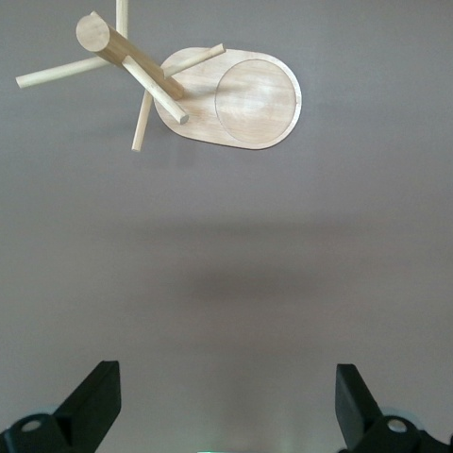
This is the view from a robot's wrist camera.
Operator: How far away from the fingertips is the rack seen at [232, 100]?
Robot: 44.7 cm
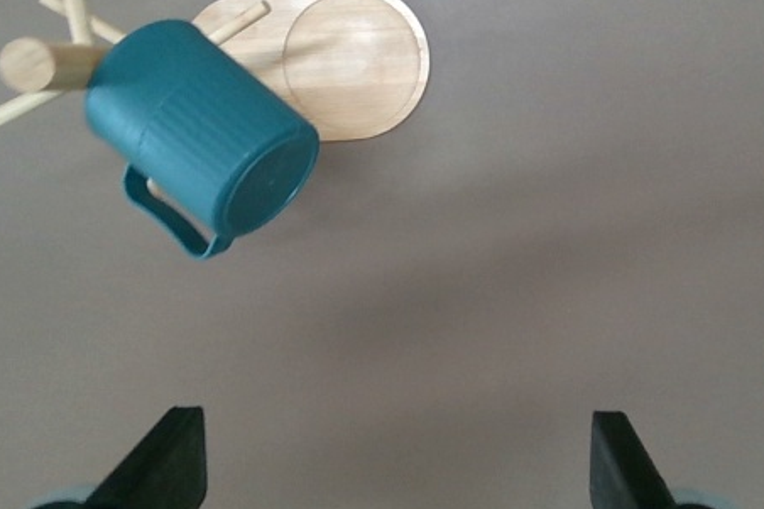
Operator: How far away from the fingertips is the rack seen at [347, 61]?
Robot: 44.0 cm
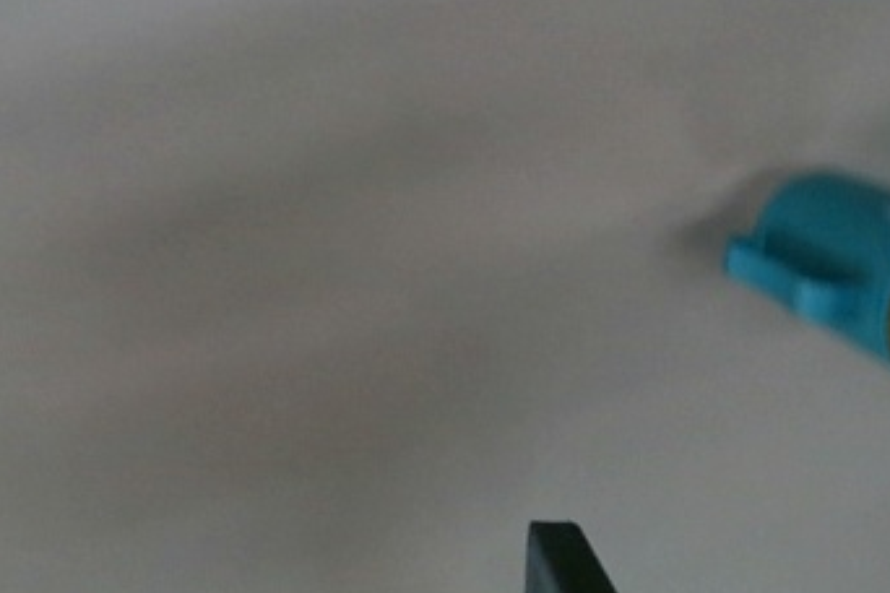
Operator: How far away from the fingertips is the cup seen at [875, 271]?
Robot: 39.7 cm
